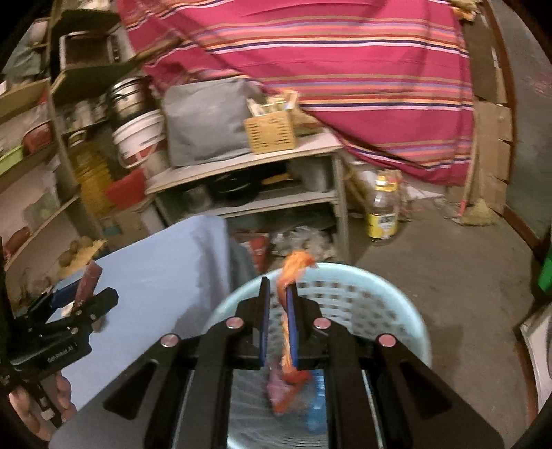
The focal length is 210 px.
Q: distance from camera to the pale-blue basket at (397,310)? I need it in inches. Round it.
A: Somewhere near 8 inches.
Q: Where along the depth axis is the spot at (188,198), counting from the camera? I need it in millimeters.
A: Maybe 889 millimeters.
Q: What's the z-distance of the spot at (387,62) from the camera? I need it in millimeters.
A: Estimated at 663 millimeters.
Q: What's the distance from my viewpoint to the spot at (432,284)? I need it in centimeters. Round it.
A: About 69 centimeters from the camera.
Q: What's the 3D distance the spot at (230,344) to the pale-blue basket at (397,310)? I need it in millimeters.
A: It's about 213 millimeters.
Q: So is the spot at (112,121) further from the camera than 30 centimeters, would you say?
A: yes
